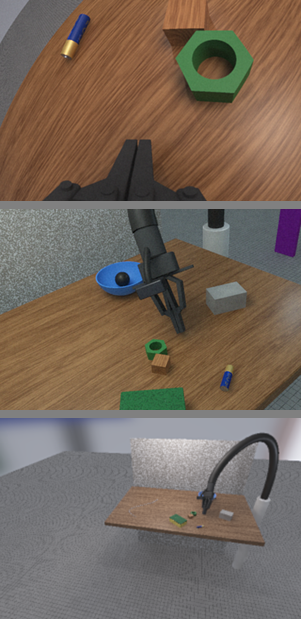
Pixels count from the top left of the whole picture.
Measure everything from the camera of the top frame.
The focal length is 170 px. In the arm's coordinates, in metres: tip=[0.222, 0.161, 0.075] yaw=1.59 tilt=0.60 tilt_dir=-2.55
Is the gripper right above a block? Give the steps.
Block: pixel (185, 19)
Where the gripper would land if it went straight down: (147, 156)
Error right in the picture ≈ 0.034 m
Error up in the picture ≈ 0.082 m
Picture right, in the arm's axes = (cos(yaw), sin(yaw)) = (cos(1.59), sin(1.59)) = (-0.019, 1.000)
Picture up, in the arm's axes = (-sin(yaw), cos(yaw)) = (-1.000, -0.019)
Move = error right × picture right + error up × picture up = 0.034 × (-0.019, 1.000) + 0.082 × (-1.000, -0.019) = (-0.083, 0.032) m
New position = tip + move = (0.222, 0.161) + (-0.083, 0.032) = (0.139, 0.193) m
Length of the move = √((-0.083)² + 0.032²) = 0.089 m
Lined up (within 0.02 m)? 0.089 ≥ 0.02, so no
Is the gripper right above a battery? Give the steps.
Battery: pixel (75, 36)
Where the gripper would land if it went straight down: (147, 156)
Error right in the picture ≈ -0.078 m
Error up in the picture ≈ 0.112 m
Picture right, in the arm's axes = (cos(yaw), sin(yaw)) = (cos(1.59), sin(1.59)) = (-0.019, 1.000)
Picture up, in the arm's axes = (-sin(yaw), cos(yaw)) = (-1.000, -0.019)
Move = error right × picture right + error up × picture up = -0.078 × (-0.019, 1.000) + 0.112 × (-1.000, -0.019) = (-0.111, -0.080) m
New position = tip + move = (0.222, 0.161) + (-0.111, -0.080) = (0.111, 0.081) m
Length of the move = √((-0.111)² + (-0.080)²) = 0.137 m
Lined up (within 0.02 m)? 0.137 ≥ 0.02, so no
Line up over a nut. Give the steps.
Nut: pixel (215, 48)
Where the gripper would land if it went straight down: (147, 156)
Error right in the picture ≈ 0.049 m
Error up in the picture ≈ 0.064 m
Picture right, in the arm's axes = (cos(yaw), sin(yaw)) = (cos(1.59), sin(1.59)) = (-0.019, 1.000)
Picture up, in the arm's axes = (-sin(yaw), cos(yaw)) = (-1.000, -0.019)
Move = error right × picture right + error up × picture up = 0.049 × (-0.019, 1.000) + 0.064 × (-1.000, -0.019) = (-0.065, 0.048) m
New position = tip + move = (0.222, 0.161) + (-0.065, 0.048) = (0.157, 0.209) m
Length of the move = √((-0.065)² + 0.048²) = 0.081 m
Lined up before moving (within 0.02 m)? 0.081 ≥ 0.02, so no
